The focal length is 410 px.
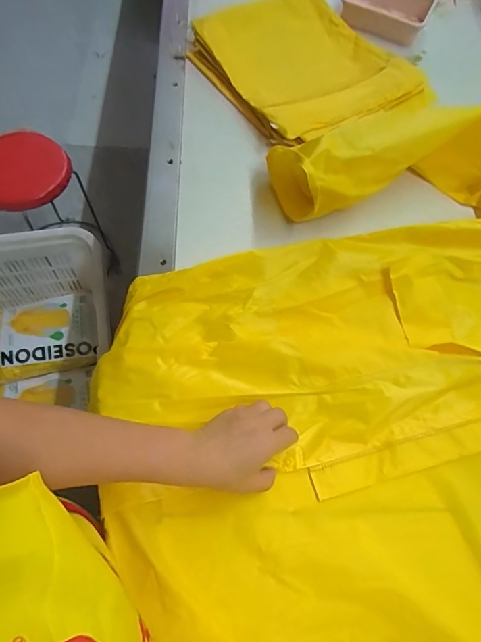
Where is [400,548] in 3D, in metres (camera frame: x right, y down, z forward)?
(0.173, 0.246, 0.429)

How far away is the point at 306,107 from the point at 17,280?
917 millimetres

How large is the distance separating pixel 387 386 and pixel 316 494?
0.149 meters

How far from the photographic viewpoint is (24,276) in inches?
45.80

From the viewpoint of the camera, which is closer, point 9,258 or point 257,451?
point 257,451

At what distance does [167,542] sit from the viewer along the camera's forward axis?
1.356 ft

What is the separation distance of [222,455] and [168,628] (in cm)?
16.6

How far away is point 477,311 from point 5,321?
3.890 ft

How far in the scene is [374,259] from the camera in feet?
1.802

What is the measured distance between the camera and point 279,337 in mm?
498

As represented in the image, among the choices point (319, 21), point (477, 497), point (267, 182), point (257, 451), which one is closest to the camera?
point (257, 451)

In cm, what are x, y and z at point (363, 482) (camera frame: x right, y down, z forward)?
(13.9, 18.3, 45.4)

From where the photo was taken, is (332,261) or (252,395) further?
(332,261)

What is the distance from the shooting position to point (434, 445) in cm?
47.1

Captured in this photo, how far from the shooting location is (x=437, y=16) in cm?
90.4

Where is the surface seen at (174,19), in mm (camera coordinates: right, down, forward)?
(-130, -593, 826)

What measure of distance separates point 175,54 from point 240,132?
0.775 feet

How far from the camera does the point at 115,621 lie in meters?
0.254

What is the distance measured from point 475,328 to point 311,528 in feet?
1.112

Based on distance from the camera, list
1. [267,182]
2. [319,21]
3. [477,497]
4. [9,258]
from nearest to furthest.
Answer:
[477,497] → [267,182] → [319,21] → [9,258]

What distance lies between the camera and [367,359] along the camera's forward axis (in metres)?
0.495

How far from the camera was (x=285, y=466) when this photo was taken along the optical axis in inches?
18.01

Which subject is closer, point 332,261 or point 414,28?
point 332,261
